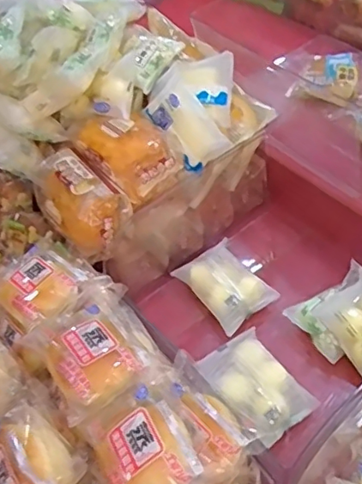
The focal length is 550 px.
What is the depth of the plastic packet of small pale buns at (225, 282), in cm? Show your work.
Edge pixels: (201, 254), (255, 313)
Actual span ≈ 10.6 cm
Apparent span = √((255 − 201)² + (313 − 254)²) = 80 px
Depth = focal length × actual span / apparent span = 550 × 10.6 / 80 = 72.9 cm
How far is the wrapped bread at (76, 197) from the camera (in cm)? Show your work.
Edge pixels: (38, 167), (114, 234)
Actual span ≈ 12.5 cm
Apparent span = √((114 − 38)² + (234 − 167)²) = 101 px
Depth = focal length × actual span / apparent span = 550 × 12.5 / 101 = 68.1 cm
